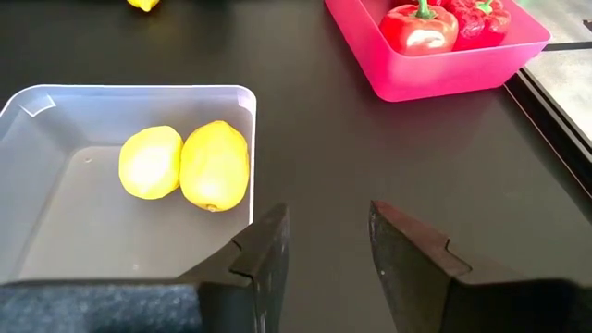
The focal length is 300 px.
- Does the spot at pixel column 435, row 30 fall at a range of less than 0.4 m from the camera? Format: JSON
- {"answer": true}
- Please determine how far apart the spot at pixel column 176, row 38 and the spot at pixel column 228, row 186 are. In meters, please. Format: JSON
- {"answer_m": 0.266}
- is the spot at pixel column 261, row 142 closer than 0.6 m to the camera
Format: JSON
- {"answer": true}
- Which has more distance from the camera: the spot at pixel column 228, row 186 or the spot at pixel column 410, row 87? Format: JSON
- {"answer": "spot at pixel column 410, row 87"}
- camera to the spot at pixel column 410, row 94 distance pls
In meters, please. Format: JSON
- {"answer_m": 0.335}
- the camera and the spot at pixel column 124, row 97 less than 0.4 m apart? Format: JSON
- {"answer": true}
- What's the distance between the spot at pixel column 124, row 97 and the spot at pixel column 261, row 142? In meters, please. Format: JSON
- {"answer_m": 0.124}
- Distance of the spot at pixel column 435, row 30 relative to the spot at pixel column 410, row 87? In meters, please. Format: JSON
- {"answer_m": 0.059}
